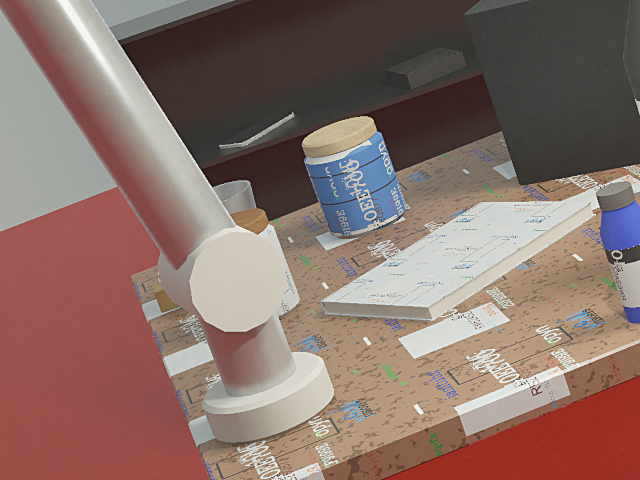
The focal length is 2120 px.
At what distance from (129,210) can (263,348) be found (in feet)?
14.25

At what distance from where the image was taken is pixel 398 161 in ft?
13.34

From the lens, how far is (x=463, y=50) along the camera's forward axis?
4005 mm

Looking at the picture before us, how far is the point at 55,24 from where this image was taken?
167.9cm

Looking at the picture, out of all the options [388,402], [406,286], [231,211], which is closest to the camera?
[388,402]

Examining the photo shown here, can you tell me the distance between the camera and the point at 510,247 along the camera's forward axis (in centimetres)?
199.6

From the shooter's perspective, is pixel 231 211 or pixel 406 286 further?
pixel 231 211

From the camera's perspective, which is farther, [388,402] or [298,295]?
[298,295]

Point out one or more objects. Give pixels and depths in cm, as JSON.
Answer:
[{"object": "bottle", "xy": [622, 242], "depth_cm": 171.7}, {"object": "jar", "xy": [353, 178], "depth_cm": 222.4}]

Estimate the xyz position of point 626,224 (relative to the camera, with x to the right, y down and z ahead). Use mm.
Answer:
(248, -13, 1715)

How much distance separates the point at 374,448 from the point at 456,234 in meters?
0.45

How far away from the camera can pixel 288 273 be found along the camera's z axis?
208.2 centimetres

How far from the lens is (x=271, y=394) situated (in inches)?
69.92

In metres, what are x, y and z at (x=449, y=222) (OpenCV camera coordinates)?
(0.131, -0.018, 2.139)

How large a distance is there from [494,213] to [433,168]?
0.30 meters

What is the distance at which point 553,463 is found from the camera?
11.326ft

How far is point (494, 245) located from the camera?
2.02m

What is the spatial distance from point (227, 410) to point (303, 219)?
637mm
